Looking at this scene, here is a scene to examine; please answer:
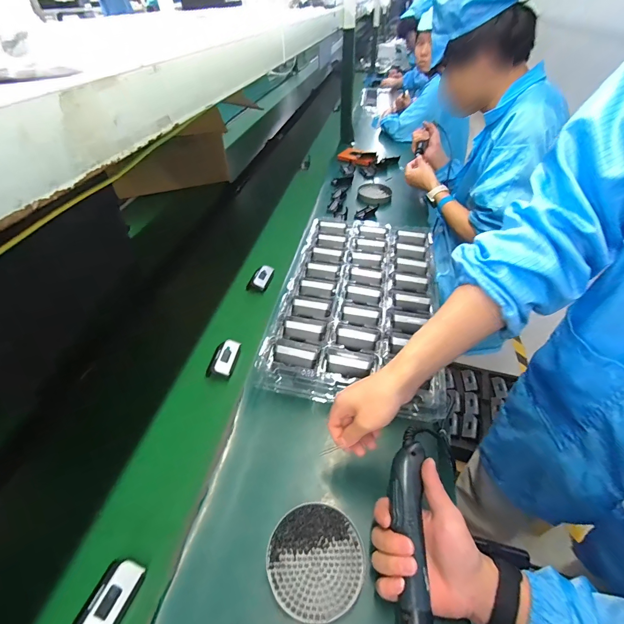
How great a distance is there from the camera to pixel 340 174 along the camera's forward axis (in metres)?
1.25

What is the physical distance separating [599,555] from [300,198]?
1.07 metres

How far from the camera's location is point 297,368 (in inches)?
20.85

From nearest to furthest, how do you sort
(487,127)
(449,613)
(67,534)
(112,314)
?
1. (449,613)
2. (67,534)
3. (112,314)
4. (487,127)

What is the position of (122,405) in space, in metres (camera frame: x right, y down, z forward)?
(-0.409, 0.202, 0.718)

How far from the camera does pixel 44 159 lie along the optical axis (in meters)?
0.19

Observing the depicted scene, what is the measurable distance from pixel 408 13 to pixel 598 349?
104.80 inches

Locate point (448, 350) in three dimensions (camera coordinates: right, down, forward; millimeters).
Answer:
(151, 42, 370)

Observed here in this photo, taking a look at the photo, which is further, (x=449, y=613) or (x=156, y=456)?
(x=156, y=456)

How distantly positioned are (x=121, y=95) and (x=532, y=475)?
2.255ft

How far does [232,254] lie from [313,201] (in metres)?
0.41

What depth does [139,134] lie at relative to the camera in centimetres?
26.2

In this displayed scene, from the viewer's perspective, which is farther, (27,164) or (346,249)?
(346,249)

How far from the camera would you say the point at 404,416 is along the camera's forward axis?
0.52 meters

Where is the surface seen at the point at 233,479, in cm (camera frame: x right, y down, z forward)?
(-10.7, 22.9, 45.4)

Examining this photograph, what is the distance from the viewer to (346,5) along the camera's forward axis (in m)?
1.19

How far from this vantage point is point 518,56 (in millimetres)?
785

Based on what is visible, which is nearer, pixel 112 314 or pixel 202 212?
pixel 112 314

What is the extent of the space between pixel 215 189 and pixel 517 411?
114.2 centimetres

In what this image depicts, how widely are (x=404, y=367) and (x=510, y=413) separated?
30.7 centimetres

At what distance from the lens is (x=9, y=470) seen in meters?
0.51

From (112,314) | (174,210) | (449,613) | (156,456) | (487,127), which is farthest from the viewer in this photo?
(174,210)

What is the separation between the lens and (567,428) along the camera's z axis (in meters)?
0.43
